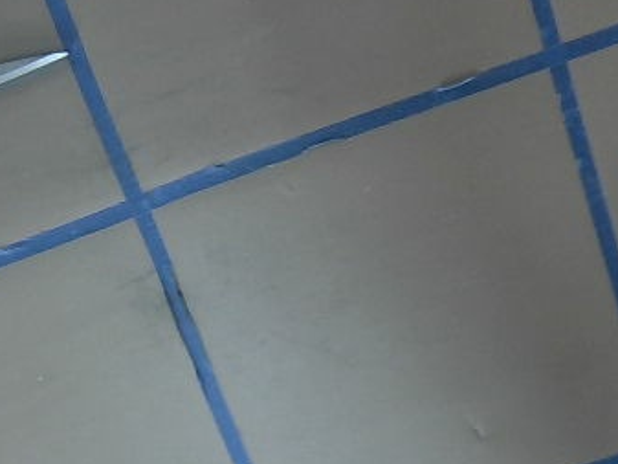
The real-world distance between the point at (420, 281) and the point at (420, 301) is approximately 1.2 cm.
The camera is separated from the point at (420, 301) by 48.4 cm.
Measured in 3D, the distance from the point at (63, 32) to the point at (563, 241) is 29.4 cm.
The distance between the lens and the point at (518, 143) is 47.3 cm.
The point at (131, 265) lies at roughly 47.6 cm from the camera.
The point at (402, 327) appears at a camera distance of 48.6 cm.
